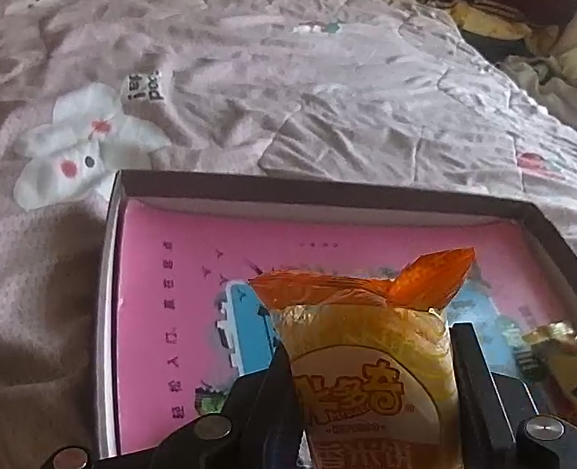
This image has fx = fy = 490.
### Determine whether the spot at [39, 27] or the spot at [243, 24] is closer to the camera.
the spot at [39, 27]

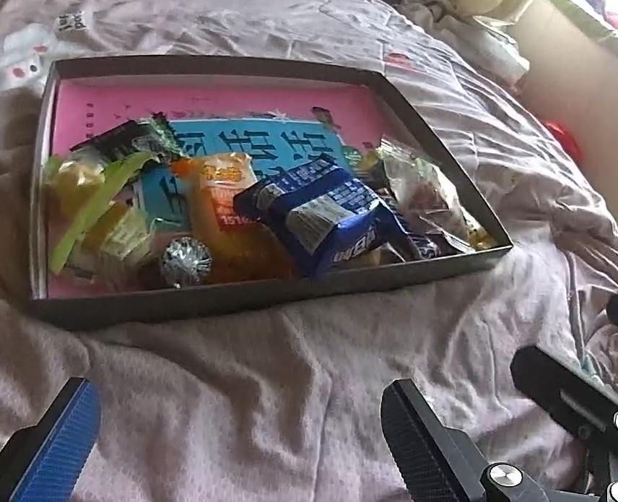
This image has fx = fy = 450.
### Determine whether the spot at [209, 227] or the spot at [465, 113] is closer to the camera.
the spot at [209, 227]

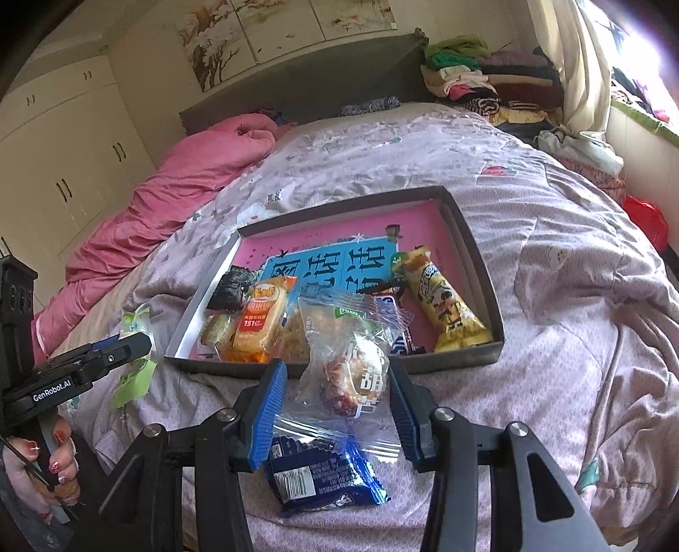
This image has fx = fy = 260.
### Determine whether the spot at [181, 331] or the spot at [158, 388] is closer to the camera.
the spot at [158, 388]

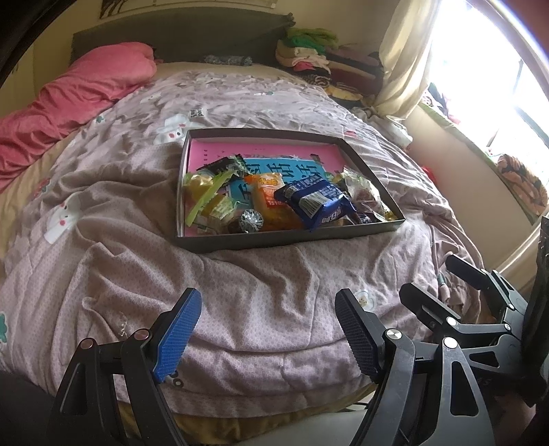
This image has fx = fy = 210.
### Determine whether the spot at [374, 73] or the spot at [205, 388] is closer to the camera.
the spot at [205, 388]

